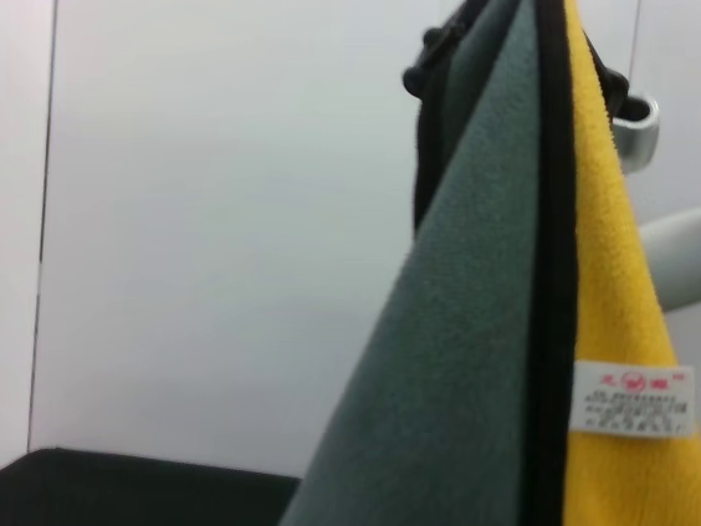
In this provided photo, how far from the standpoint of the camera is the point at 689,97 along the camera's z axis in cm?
80.5

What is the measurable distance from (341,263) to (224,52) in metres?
0.24

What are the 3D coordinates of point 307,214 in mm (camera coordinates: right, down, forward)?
(-44, -50, 772)

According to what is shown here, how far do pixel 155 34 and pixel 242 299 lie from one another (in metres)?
0.28

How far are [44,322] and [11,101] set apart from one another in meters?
0.23

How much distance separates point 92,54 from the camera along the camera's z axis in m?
0.76

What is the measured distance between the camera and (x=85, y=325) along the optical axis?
78.0 centimetres

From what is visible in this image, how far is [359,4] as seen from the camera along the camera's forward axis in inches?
29.97

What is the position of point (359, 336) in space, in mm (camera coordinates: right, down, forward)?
(10, 76, 779)

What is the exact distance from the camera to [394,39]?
2.506 feet

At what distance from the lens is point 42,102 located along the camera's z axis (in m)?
0.76

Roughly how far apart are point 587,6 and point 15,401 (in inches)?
28.24

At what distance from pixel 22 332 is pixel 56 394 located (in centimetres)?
7.5

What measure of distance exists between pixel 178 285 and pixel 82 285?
3.86 inches

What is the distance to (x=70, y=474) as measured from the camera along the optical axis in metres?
0.73

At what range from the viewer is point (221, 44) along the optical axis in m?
0.76

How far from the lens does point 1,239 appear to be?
2.320 feet

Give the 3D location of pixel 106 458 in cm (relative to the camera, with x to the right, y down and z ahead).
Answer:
(-25.1, 20.1, 78.1)
